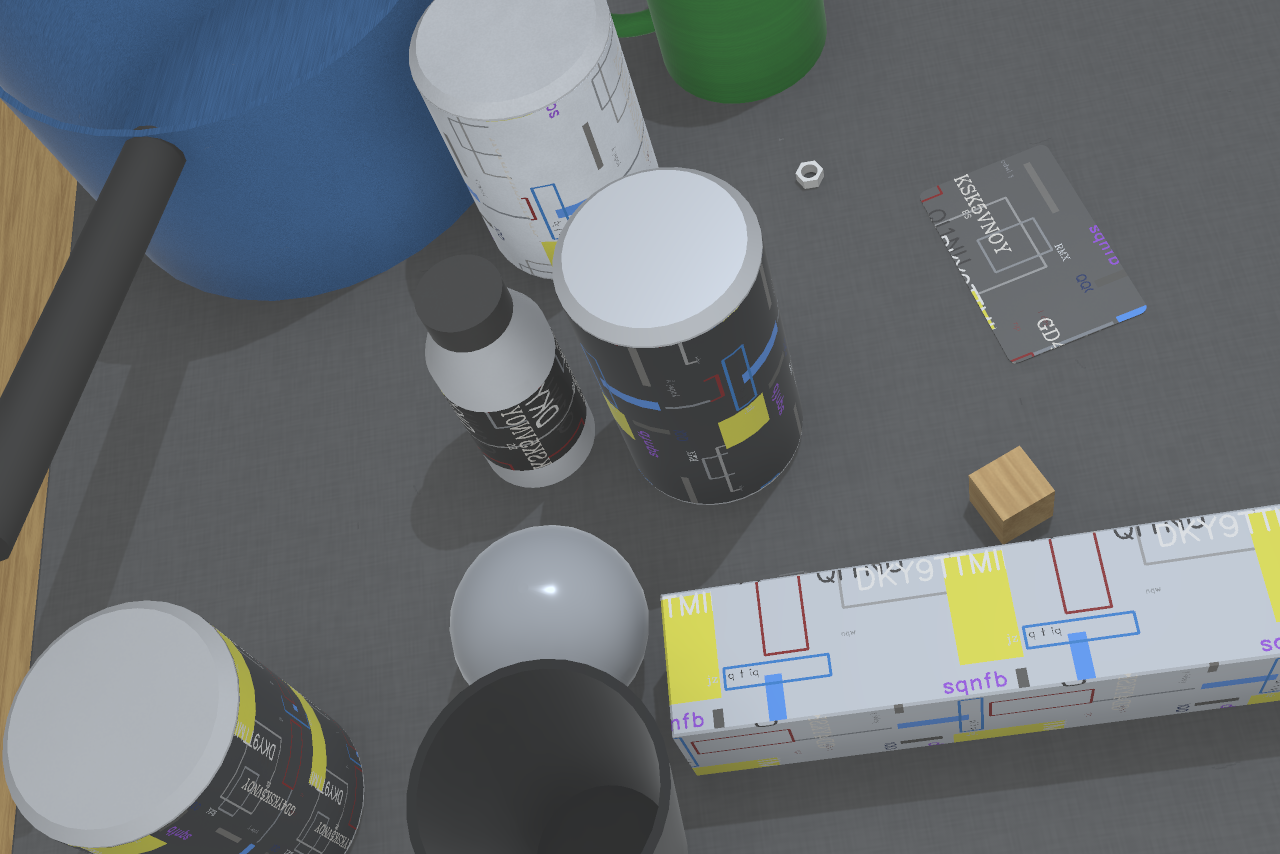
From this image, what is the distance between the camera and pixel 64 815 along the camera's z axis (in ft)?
1.404

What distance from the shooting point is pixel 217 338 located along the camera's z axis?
0.637 metres

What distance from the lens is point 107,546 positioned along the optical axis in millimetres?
599

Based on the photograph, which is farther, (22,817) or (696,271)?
(22,817)

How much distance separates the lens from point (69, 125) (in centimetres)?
54.9

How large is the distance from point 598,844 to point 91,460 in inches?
10.74

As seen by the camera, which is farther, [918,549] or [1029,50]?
[1029,50]

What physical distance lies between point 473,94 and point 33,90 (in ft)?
0.720

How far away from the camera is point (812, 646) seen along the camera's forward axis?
0.472m

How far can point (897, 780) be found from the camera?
1.623 ft

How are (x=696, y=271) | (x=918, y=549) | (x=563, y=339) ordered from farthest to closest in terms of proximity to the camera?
(x=563, y=339) → (x=918, y=549) → (x=696, y=271)

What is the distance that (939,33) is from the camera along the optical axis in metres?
0.634

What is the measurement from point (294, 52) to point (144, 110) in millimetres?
75

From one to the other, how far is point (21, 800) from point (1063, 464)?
0.354 meters

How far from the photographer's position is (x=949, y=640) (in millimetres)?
464

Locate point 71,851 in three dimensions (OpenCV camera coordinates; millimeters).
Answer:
(-204, 152, 542)

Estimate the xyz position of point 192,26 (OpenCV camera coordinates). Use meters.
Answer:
(-0.213, -0.191, 0.722)
